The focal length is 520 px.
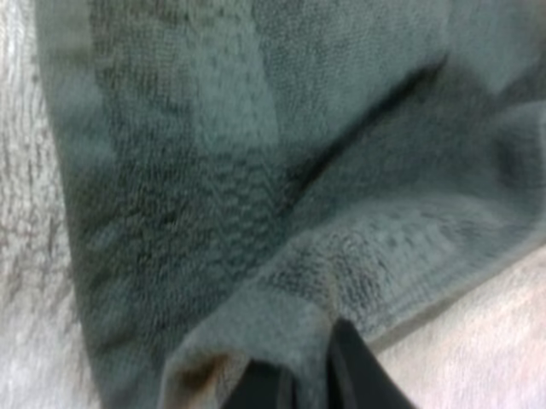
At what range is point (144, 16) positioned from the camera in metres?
0.108

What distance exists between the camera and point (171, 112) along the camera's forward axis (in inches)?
4.46

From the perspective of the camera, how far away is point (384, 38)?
0.143 meters

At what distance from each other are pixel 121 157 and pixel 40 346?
0.042 metres

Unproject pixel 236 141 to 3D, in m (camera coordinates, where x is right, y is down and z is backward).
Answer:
(-0.011, -0.017, -0.122)

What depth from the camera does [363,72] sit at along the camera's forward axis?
0.141 m

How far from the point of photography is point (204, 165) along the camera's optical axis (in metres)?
0.119

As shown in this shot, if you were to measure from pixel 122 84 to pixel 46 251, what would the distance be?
0.120ft

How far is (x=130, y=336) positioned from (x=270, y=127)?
0.058 m

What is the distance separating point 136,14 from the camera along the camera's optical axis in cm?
10.7

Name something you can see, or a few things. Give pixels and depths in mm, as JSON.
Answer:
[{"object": "towel", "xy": [257, 169], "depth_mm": 125}]

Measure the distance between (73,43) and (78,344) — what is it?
60 millimetres

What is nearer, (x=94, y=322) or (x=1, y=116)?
(x=94, y=322)

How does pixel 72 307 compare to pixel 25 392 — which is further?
pixel 25 392

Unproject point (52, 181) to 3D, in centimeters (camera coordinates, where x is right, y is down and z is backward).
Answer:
(-4.4, -0.6, -10.0)

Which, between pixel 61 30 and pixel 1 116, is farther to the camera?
pixel 1 116

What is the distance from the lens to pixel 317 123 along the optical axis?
0.437 feet

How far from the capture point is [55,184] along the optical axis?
0.330ft
